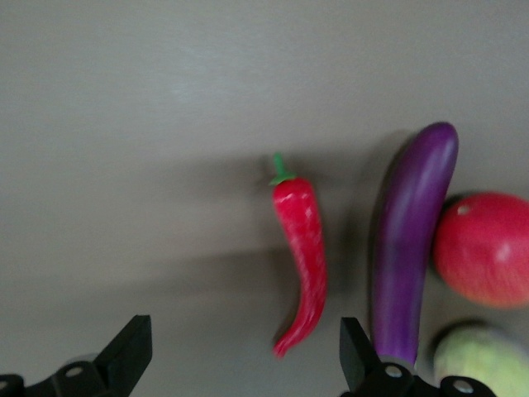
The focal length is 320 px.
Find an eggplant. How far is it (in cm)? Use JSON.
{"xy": [419, 178], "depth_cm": 22.4}
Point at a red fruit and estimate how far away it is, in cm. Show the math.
Position in the image: (482, 233)
Edge pixels: (480, 193), (480, 303)
Apparent size = 303 - 193 = 110 px
True size: about 7.8 cm
Distance from the camera = focal length * true size / apparent size = 320 * 7.8 / 110 = 22.7 cm
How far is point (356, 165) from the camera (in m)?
0.25
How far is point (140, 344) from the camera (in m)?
0.14
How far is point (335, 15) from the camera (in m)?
0.22
